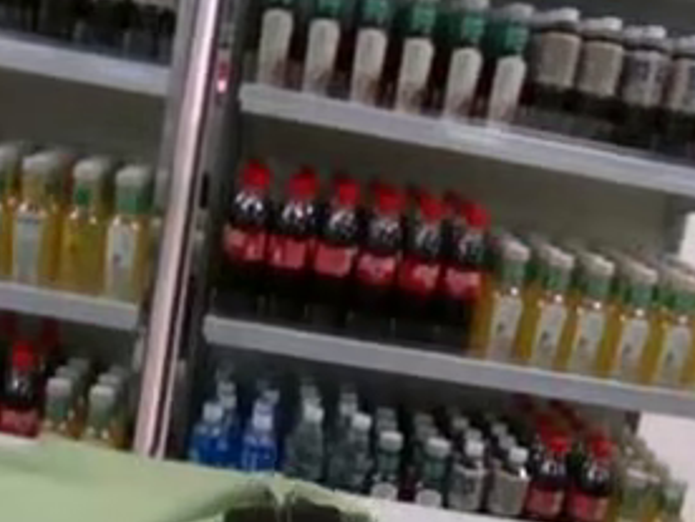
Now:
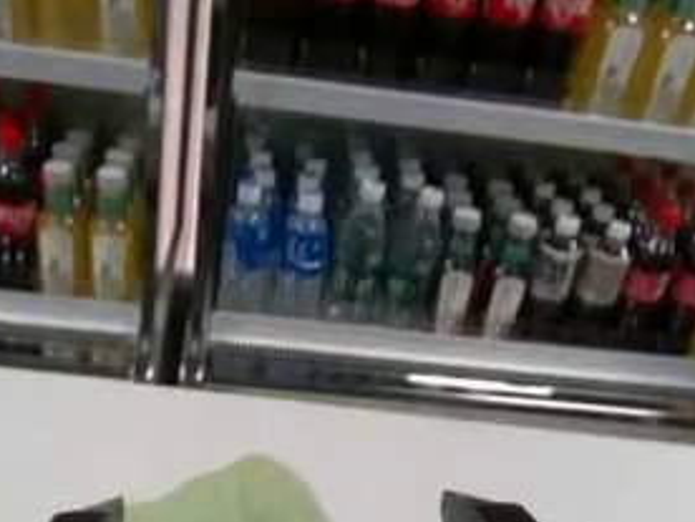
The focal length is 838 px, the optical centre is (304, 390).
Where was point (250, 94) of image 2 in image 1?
[216, 334]
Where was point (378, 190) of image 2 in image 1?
[318, 414]
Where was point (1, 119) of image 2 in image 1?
[17, 346]
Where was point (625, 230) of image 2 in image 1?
[523, 455]
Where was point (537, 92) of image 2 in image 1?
[444, 342]
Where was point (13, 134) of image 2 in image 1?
[26, 358]
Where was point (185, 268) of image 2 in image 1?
hidden
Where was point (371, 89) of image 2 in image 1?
[311, 334]
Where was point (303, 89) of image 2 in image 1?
[258, 331]
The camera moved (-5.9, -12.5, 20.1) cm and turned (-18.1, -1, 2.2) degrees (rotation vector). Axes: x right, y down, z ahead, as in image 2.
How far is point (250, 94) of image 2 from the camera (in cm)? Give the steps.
In image 1: (216, 334)
Lens distortion: small
Corrected for the turn = (216, 334) rotated by (18.1, 1, -2.2) degrees = (217, 57)
Disparity in y = 57 - 94 = -37 px
Pixels from centre = 57 - 390 = -333 px
Depth = (focal length * move down - pixels from centre * move ahead) / disparity = (838 * (-12.5) - (-333) * 20.1) / (-37) = (-10475 - (-6693.3)) / (-37) = -3781.7 / (-37) = 102.2 cm
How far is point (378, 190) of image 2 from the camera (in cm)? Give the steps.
In image 1: (318, 414)
Lens distortion: small
Corrected for the turn = (318, 414) rotated by (18.1, 1, -2.2) degrees = (329, 142)
Disparity in x = 329 - 378 = -49 px
Pixels from centre = 329 - 304 = 25 px
Depth = (focal length * move right - pixels from centre * move ahead) / disparity = (838 * (-5.9) - 25 * 20.1) / (-49) = (-4944.2 - 502.5) / (-49) = -5446.7 / (-49) = 111.2 cm
